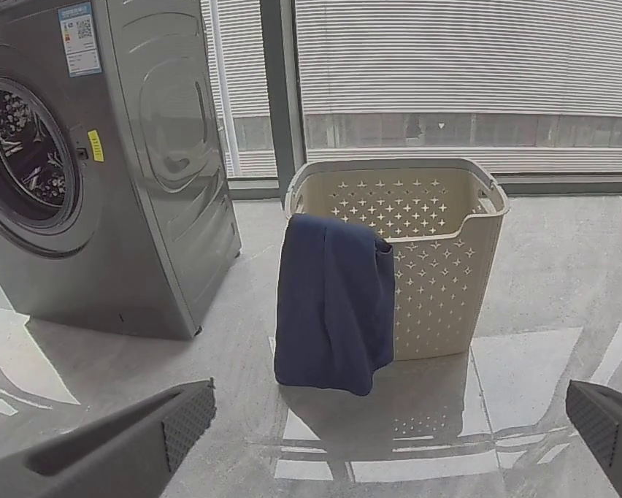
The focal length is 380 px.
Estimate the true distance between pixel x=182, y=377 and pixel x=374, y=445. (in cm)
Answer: 42.2 cm.
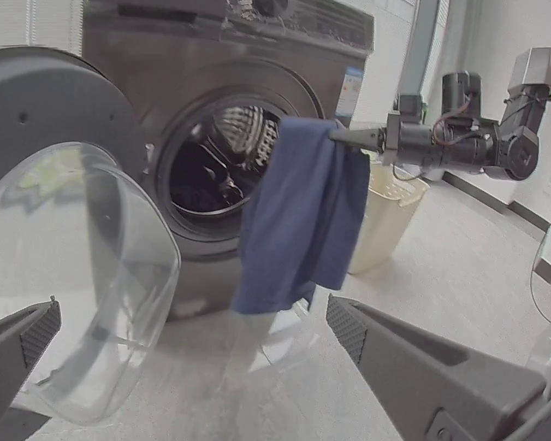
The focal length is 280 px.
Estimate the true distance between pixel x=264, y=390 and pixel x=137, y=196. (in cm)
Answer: 61.5 cm.
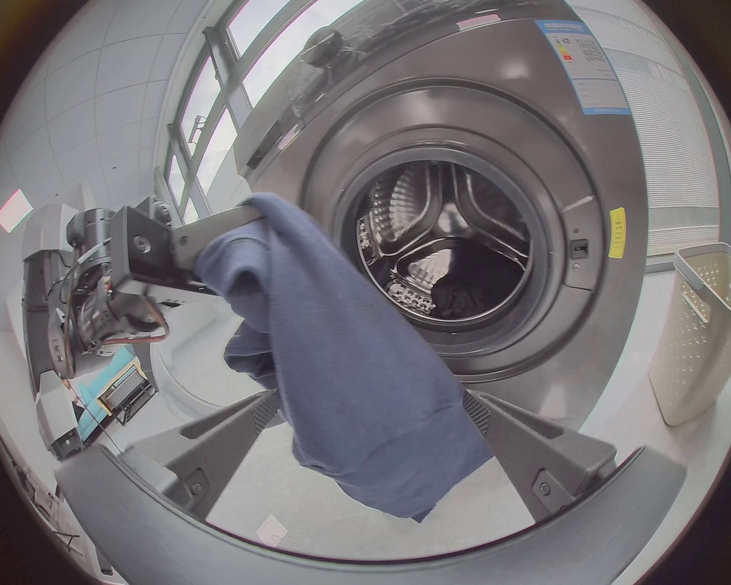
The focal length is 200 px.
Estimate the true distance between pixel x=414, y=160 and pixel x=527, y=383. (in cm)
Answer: 38.0 cm.
